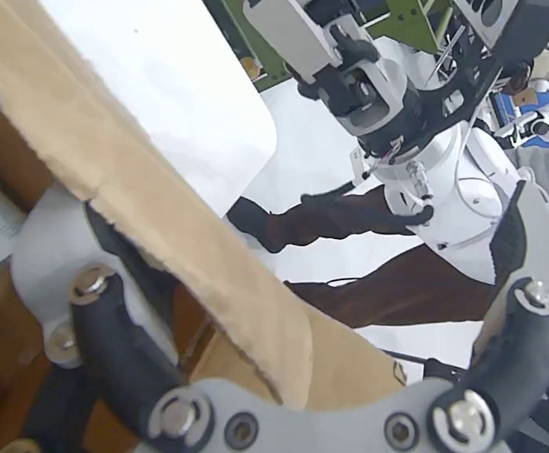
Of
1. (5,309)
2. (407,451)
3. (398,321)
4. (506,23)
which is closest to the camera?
(407,451)

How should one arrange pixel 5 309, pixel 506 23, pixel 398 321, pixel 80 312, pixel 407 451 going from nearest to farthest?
pixel 407 451 < pixel 80 312 < pixel 506 23 < pixel 5 309 < pixel 398 321

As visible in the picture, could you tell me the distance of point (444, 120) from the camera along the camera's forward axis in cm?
24.1

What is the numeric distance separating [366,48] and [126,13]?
0.285 metres

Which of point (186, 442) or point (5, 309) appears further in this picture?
point (5, 309)

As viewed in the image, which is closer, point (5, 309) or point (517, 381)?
point (517, 381)

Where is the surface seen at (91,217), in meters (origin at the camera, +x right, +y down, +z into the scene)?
(-0.043, -0.002, 0.094)

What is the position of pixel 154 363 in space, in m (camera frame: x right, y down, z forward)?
(-0.022, 0.025, 0.078)

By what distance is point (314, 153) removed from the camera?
167.2cm

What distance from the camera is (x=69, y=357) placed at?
0.277ft

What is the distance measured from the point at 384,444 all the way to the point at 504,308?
3.9 centimetres

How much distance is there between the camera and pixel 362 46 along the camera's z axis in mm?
202

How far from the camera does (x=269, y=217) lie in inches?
50.04

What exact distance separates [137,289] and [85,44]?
0.333 metres

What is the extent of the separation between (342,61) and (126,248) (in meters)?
0.162

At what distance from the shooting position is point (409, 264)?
863 millimetres

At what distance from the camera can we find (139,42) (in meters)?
0.377

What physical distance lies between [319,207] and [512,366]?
1.056 m

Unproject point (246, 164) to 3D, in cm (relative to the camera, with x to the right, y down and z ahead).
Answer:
(-3.5, -7.7, 47.4)

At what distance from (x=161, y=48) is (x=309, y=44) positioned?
261mm

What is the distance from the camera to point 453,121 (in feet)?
0.775

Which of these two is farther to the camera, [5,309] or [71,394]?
[5,309]

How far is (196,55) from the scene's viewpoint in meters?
0.431
